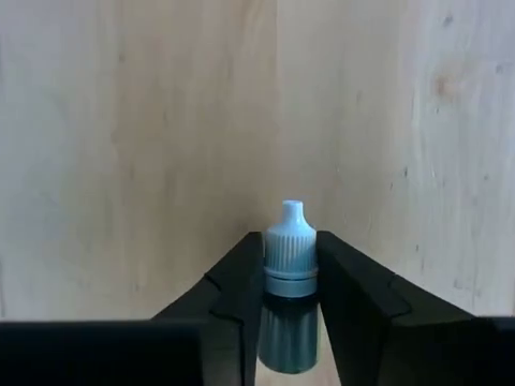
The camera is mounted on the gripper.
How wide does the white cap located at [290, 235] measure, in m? about 0.014 m
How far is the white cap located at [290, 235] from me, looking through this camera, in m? about 0.094 m
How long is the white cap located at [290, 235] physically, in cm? about 2.6 cm
